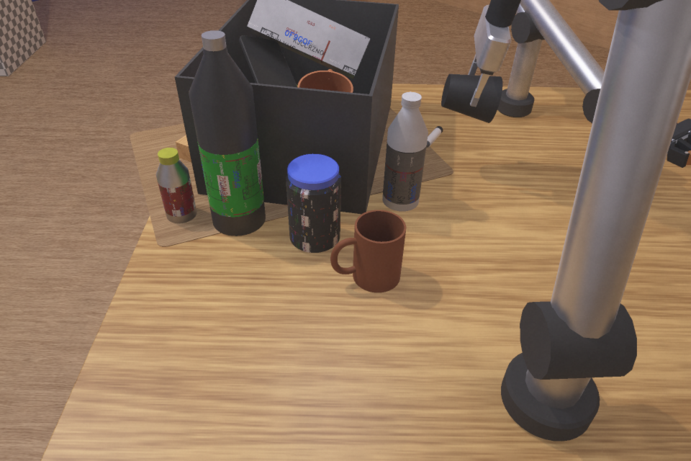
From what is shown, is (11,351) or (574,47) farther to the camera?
(11,351)

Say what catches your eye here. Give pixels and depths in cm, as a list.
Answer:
- mug [373, 256]: 74.3 cm
- jar [314, 202]: 77.8 cm

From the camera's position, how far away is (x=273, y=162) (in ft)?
2.901

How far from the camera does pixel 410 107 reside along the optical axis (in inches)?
32.40

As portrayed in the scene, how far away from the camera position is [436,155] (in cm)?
106.7

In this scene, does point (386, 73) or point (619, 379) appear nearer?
point (619, 379)

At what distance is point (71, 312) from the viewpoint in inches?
62.48

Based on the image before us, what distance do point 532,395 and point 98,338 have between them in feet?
1.814

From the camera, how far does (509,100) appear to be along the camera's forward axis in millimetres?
1175

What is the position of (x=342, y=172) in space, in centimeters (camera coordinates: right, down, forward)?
(-0.4, -9.4, 87.4)

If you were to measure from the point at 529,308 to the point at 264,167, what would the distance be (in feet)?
1.610

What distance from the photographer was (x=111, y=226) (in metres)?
1.881

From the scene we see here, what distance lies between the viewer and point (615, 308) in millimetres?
528

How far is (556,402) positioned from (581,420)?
0.106 feet

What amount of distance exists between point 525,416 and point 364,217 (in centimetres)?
33.2

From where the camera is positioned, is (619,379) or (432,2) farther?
(432,2)

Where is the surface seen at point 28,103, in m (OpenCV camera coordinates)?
(-1.484, -0.595, 2.532)

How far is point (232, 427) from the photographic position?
0.626m
